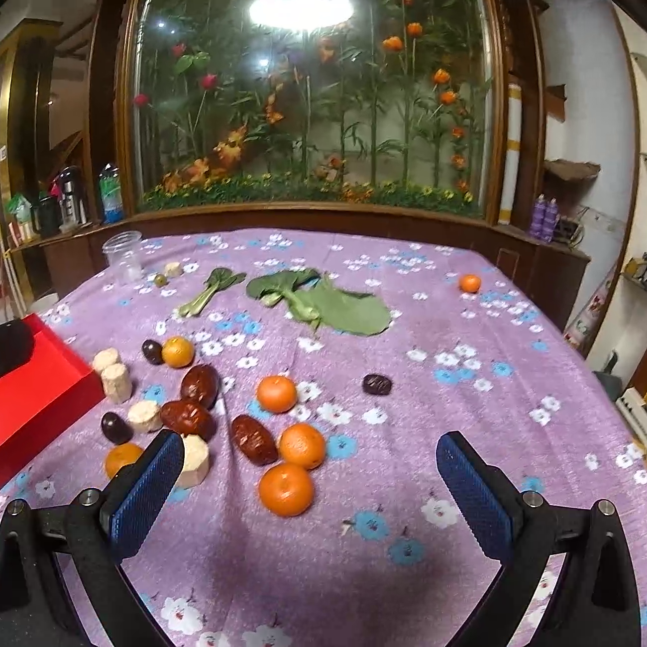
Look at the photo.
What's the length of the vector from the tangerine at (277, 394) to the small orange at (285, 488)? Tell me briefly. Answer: About 87 millimeters, straight-line.
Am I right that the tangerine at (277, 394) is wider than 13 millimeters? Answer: yes
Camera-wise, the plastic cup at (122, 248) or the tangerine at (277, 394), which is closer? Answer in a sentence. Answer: The tangerine is nearer.
